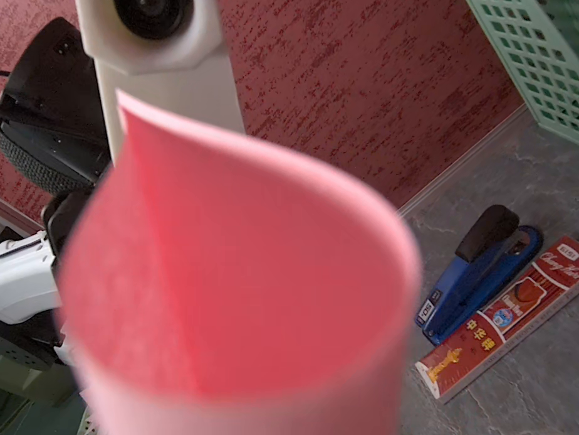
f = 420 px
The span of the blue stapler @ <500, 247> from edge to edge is 57 mm.
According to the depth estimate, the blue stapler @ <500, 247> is 437 mm from the camera.
